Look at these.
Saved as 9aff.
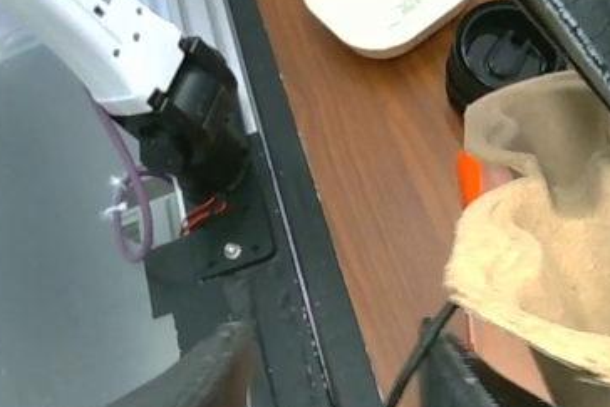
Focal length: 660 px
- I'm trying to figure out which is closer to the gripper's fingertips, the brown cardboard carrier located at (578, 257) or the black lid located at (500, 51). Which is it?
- The brown cardboard carrier.
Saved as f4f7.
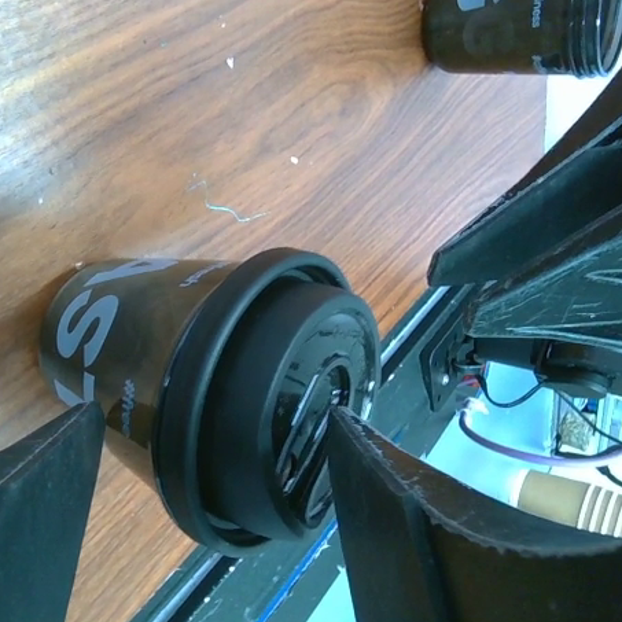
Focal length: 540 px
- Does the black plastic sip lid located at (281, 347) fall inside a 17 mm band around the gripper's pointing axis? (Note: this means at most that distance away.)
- No.
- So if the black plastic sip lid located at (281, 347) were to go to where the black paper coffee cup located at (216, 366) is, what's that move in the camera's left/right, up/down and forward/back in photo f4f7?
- 16 mm left, then 4 mm down, then 1 mm forward.
